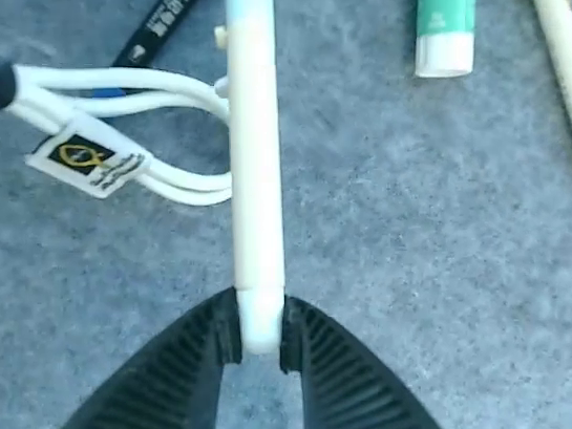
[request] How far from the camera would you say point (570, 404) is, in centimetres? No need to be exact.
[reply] 20 cm.
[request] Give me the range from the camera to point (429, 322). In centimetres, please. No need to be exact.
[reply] 19 cm.
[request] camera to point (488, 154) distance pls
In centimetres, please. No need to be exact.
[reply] 18 cm.
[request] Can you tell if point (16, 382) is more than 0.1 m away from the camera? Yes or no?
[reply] Yes.
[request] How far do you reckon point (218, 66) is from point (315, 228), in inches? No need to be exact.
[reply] 3 in.
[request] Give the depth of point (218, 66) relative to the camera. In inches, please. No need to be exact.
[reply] 7 in.
